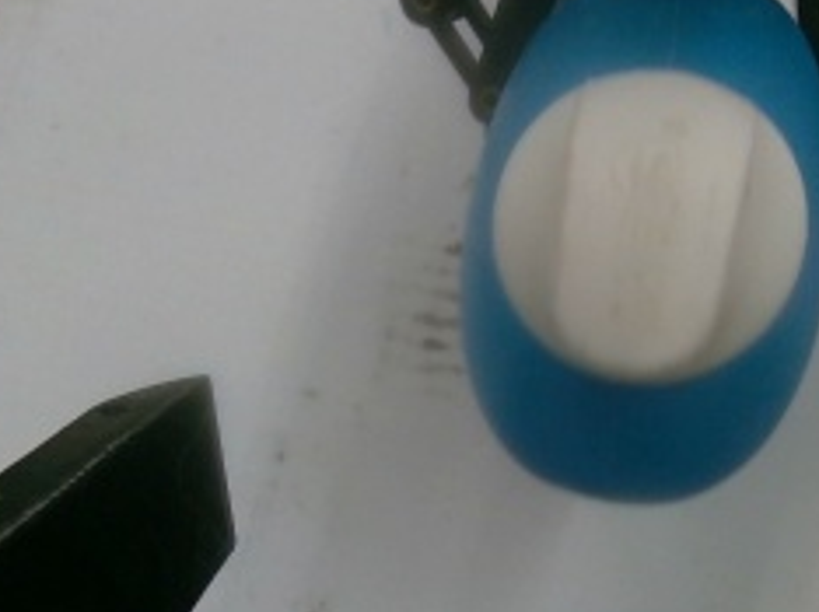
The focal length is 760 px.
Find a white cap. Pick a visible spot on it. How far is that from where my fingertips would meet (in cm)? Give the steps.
Where the fingertips would meet: at (586, 428), depth ≈ 11.4 cm
White cap: at (652, 222), depth ≈ 7.7 cm
Ahead = object depth - fingertip depth = 7.7 - 11.4 = -3.7 cm
Right of the fingertips ≈ 0.4 cm
Down from the fingertips ≈ -2.3 cm
Total distance = sqrt(ahead^2 + right^2 + down^2) = sqrt((-3.7)^2 + 0.4^2 + (-2.3)^2) = 4.4 cm
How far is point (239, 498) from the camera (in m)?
0.348
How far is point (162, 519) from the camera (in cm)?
8.0
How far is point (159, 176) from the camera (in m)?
0.364
